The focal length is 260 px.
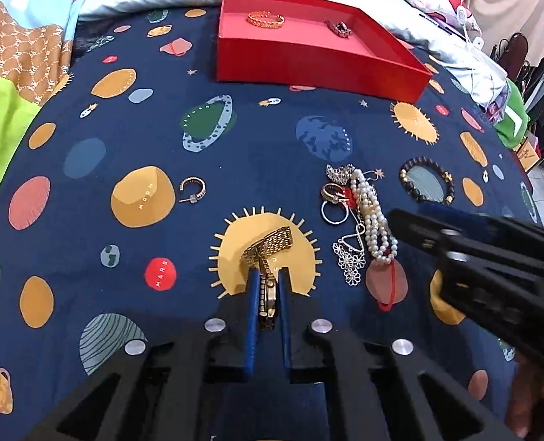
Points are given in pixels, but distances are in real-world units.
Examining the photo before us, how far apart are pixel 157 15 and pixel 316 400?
53.9cm

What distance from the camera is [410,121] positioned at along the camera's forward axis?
255 mm

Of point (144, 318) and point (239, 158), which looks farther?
point (239, 158)

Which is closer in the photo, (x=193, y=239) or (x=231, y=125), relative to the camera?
(x=193, y=239)

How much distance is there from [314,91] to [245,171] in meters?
0.131

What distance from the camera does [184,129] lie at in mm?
195

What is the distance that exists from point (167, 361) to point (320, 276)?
111mm

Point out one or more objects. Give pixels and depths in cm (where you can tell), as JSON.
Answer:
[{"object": "silver chain", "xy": [347, 258]}, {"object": "gold hoop earring", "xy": [193, 190]}, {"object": "gold watch", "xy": [270, 292], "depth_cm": 12.5}, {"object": "navy planet-print cloth", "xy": [260, 143], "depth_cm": 20.0}]

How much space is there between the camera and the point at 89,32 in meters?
0.310

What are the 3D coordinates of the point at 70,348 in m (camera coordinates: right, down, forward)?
(-0.119, 0.079, 0.108)

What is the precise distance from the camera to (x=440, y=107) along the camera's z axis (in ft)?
0.962

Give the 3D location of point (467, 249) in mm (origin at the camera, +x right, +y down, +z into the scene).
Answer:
(83, 13, 88)

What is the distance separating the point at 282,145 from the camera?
20.2 centimetres

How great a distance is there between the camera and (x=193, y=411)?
4.6 centimetres

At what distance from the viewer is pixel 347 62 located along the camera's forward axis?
0.712ft

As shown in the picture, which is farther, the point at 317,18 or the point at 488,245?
the point at 317,18

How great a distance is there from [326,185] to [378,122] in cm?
11.4

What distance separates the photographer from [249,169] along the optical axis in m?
0.187
